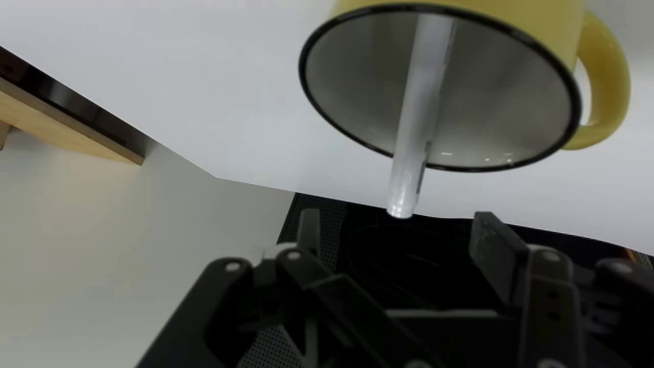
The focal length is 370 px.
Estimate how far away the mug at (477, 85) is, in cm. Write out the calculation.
Real size ≈ 12.3 cm
Endpoints: (302, 85), (629, 85)
Apparent size = 629 − 302 = 327 px
Depth = focal length × real size / apparent size = 370 × 12.3 / 327 = 13.9 cm
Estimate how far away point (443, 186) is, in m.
0.43
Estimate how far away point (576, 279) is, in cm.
11.5
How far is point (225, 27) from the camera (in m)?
0.28
